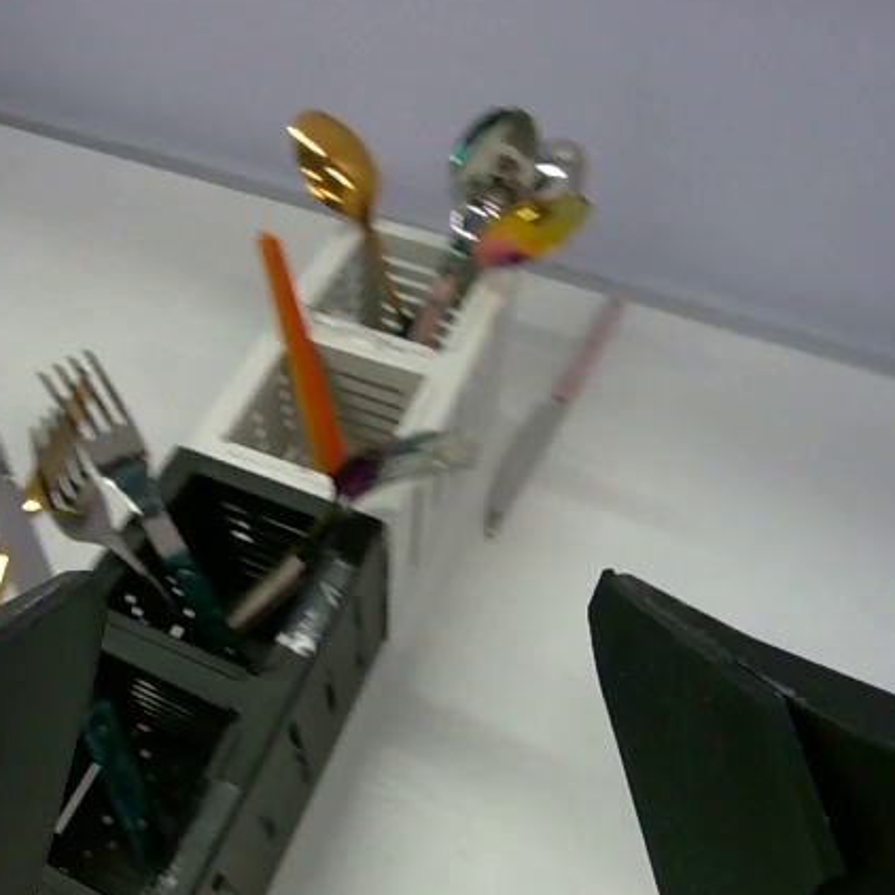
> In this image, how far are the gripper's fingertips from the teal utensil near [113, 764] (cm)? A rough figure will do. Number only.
23
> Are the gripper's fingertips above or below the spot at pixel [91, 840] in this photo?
above
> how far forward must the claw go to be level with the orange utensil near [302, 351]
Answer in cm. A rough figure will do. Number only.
24
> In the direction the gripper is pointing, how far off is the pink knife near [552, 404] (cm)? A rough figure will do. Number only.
32
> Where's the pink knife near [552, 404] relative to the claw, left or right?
right
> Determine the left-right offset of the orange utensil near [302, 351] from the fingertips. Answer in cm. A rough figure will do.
left by 2
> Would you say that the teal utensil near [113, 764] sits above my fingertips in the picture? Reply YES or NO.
NO
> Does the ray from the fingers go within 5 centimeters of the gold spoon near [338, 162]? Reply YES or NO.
NO
